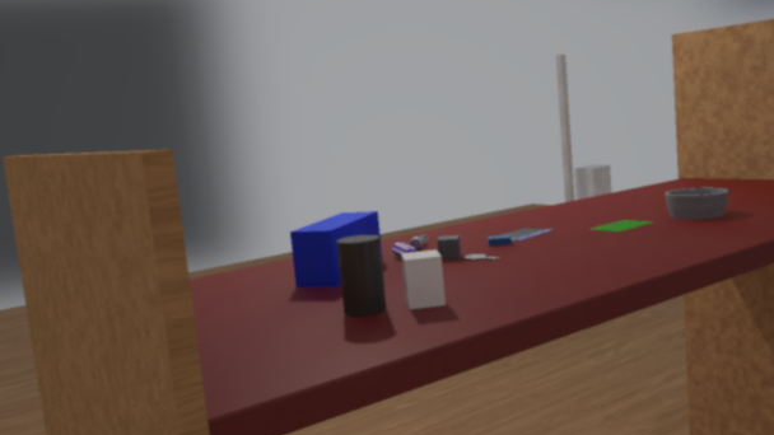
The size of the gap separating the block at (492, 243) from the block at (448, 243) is 2 inches.
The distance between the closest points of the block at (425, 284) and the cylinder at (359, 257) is 1 inch.
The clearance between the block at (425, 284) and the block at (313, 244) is 5 inches.
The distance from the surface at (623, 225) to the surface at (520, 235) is 6 inches.
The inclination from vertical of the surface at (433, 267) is 0°.
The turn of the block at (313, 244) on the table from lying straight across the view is 69°.
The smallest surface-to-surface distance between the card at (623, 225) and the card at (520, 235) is 2 inches.
